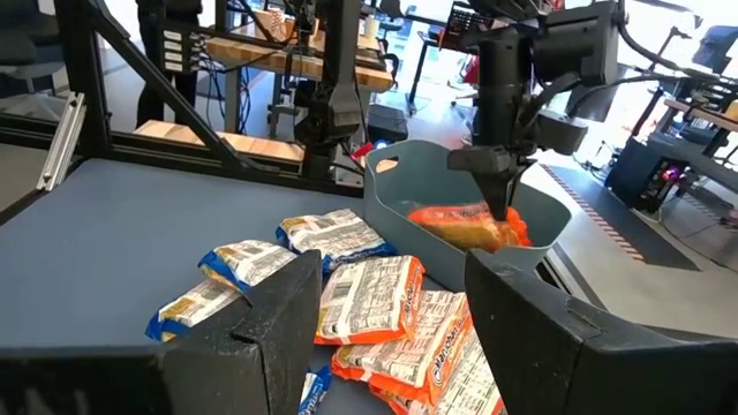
Question: What's the camera's distance to point (706, 60), in m?
Answer: 3.31m

Question: What's the camera's distance to point (650, 115), in m?
Answer: 3.58m

Question: What's the camera's distance to point (629, 126), in m?
Answer: 3.80m

Question: What's the camera's distance to point (91, 190), in m?
Answer: 0.53m

Question: What's the camera's distance to point (620, 269), in m?
Answer: 2.28m

Question: What's the camera's distance to point (28, 216), in m?
Answer: 0.46m

Question: Is point (159, 221) nearer than 0.7m to the camera or not?
Answer: yes

